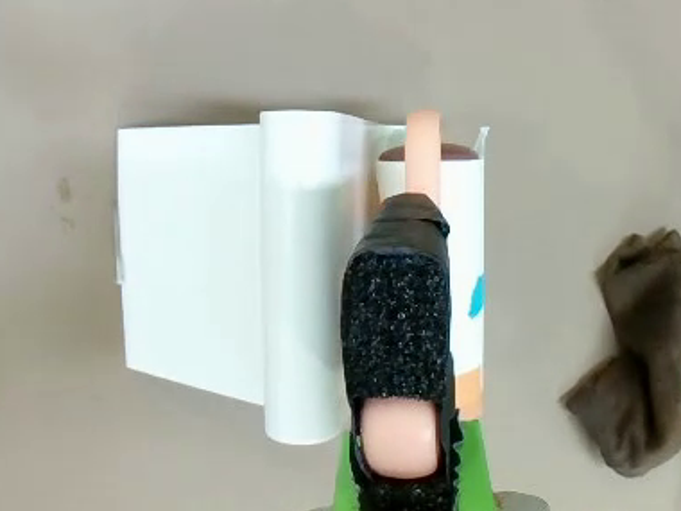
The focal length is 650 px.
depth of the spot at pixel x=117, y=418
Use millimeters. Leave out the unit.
278
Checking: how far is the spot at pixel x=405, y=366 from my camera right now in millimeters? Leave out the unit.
113
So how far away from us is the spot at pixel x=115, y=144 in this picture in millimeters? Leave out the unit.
262
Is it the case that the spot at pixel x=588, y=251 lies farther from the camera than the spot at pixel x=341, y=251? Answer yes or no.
yes
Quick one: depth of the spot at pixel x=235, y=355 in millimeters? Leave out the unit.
235
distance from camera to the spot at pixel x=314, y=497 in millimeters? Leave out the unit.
320
